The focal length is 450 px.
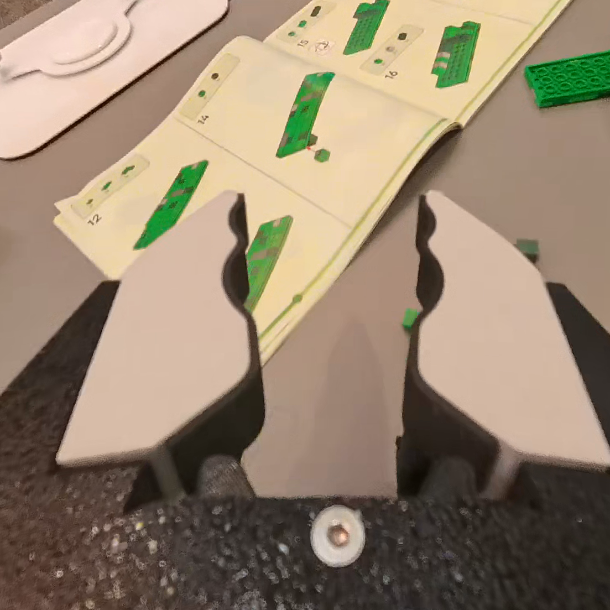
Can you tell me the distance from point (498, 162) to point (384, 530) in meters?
0.222

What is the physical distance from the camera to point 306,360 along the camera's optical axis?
21.1 centimetres

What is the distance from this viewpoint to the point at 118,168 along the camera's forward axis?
29.3 centimetres

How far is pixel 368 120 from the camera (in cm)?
23.8

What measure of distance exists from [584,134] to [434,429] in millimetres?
225

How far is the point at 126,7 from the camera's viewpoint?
375 mm

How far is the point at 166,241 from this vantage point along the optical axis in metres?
0.104

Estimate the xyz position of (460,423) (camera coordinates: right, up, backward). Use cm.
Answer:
(2.4, -1.7, -6.9)

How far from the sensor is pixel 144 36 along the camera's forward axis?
354 millimetres

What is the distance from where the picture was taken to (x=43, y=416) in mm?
72

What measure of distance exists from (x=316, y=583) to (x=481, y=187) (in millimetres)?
215

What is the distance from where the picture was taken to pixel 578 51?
243mm

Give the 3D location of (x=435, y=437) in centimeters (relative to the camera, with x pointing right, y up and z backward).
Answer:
(2.2, -2.0, -7.6)

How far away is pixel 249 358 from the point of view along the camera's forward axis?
0.079 meters

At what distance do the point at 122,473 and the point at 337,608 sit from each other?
1.27 inches

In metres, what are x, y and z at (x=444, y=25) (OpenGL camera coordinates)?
(0.098, 0.196, -0.275)
